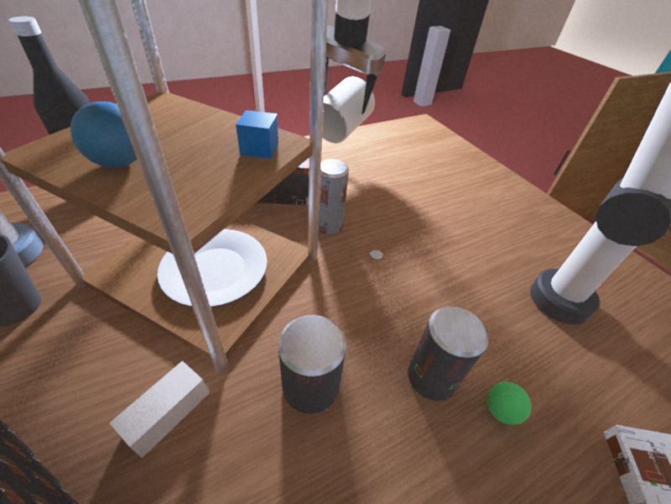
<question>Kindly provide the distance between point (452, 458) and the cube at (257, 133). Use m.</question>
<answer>0.438 m.</answer>
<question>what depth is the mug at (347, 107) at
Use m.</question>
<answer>0.674 m.</answer>
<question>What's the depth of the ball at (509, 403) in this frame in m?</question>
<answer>0.414 m.</answer>
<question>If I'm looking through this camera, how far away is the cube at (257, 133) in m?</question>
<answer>0.406 m.</answer>
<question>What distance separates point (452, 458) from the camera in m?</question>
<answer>0.409 m.</answer>
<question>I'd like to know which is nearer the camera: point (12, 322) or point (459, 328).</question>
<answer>Point (459, 328).</answer>
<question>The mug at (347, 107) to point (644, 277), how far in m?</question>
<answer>0.630 m.</answer>
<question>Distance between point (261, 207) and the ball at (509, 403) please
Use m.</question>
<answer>0.533 m.</answer>
